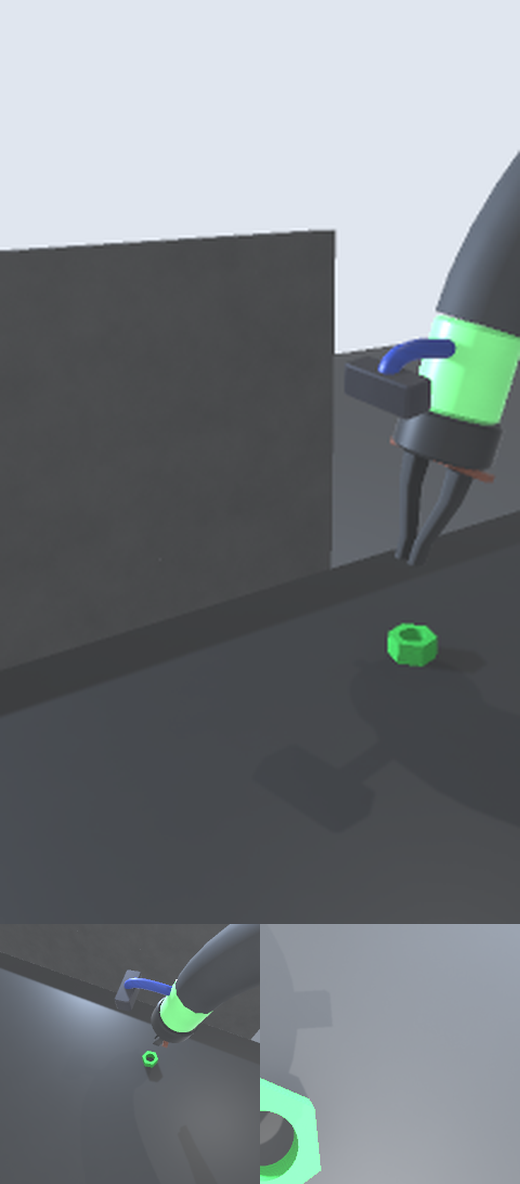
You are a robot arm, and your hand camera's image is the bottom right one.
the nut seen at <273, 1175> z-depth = 19 centimeters
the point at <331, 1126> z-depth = 21 centimeters
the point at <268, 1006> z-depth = 20 centimeters
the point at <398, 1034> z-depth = 21 centimeters
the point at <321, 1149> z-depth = 21 centimeters
